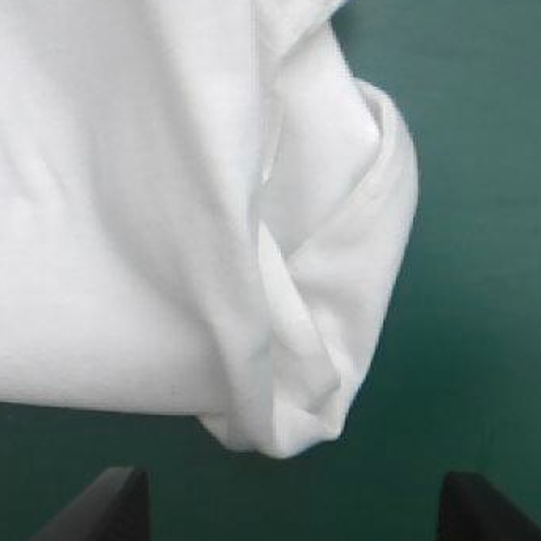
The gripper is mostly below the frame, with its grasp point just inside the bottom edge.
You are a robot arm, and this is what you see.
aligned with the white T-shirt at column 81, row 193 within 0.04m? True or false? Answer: false
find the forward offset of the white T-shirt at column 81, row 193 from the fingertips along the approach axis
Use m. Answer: Still 0.078m.
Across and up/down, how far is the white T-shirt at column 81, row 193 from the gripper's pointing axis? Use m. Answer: The gripper should go 0.049m left and 0.037m up.
